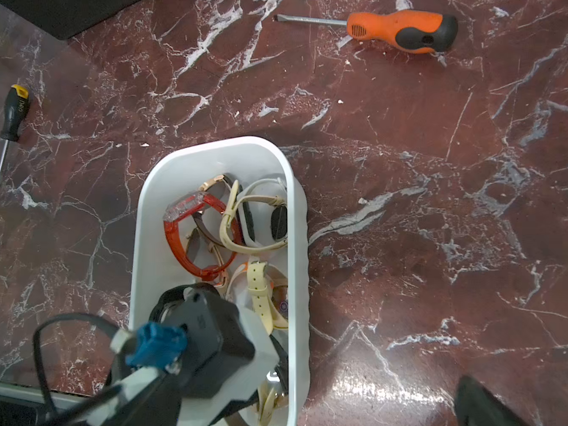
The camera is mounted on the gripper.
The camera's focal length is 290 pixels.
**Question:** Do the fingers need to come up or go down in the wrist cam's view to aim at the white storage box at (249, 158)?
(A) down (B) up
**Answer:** (B)

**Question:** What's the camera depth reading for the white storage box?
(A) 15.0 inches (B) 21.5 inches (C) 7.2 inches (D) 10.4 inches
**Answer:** (D)

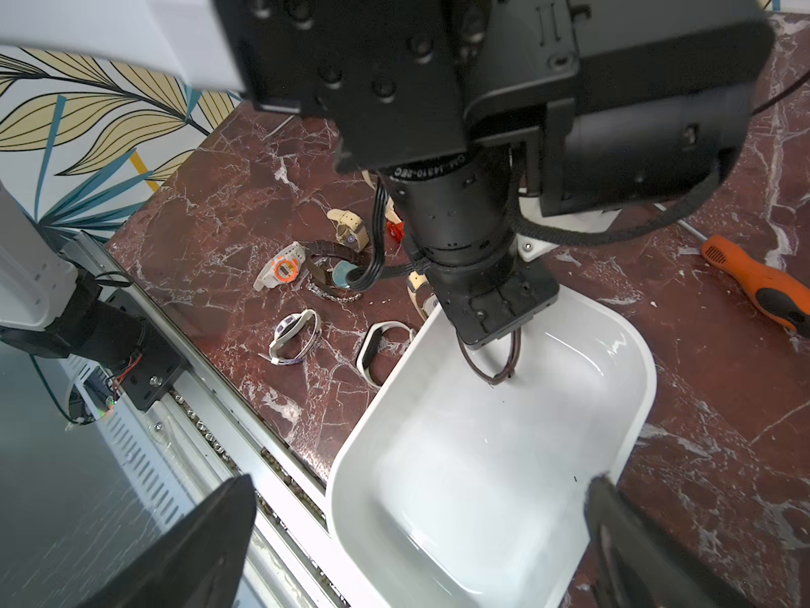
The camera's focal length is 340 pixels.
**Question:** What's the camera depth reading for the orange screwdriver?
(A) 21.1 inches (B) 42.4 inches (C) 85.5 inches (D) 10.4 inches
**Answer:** (D)

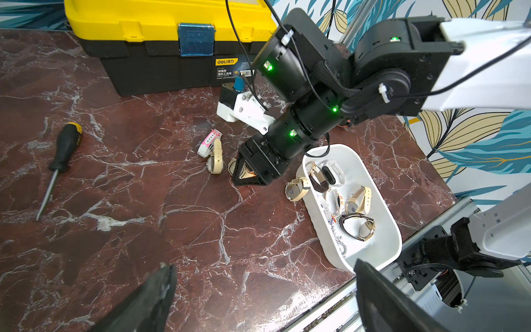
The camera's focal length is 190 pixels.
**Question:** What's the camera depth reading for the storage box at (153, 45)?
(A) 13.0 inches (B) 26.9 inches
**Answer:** (A)

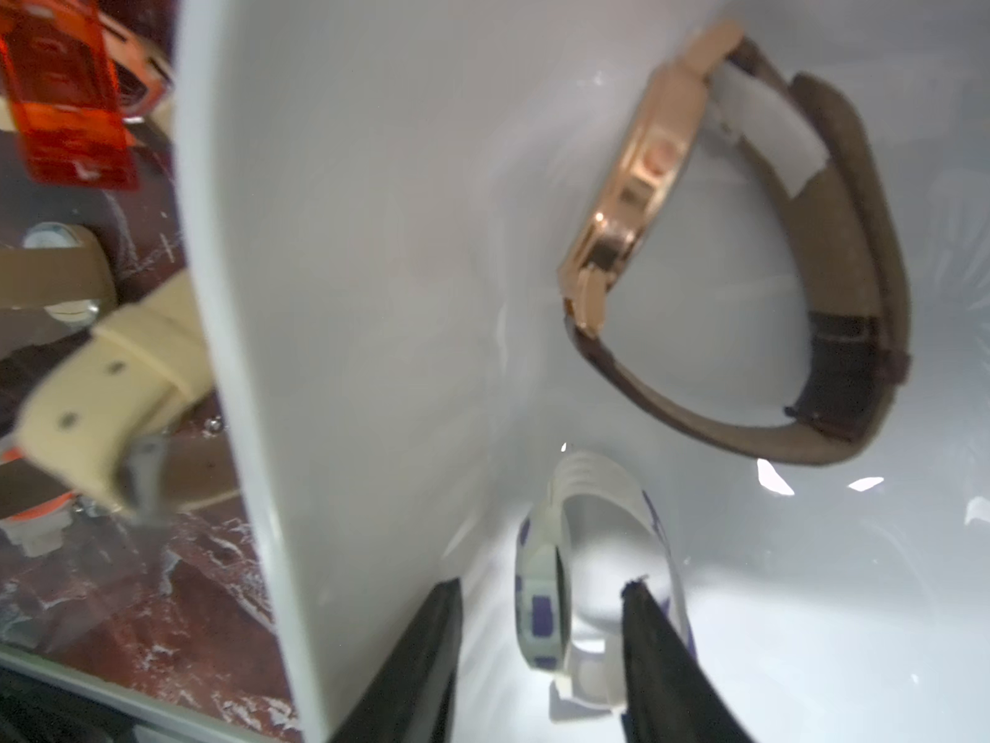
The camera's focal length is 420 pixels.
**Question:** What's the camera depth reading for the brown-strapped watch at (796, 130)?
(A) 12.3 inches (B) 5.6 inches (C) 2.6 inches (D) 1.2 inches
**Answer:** (C)

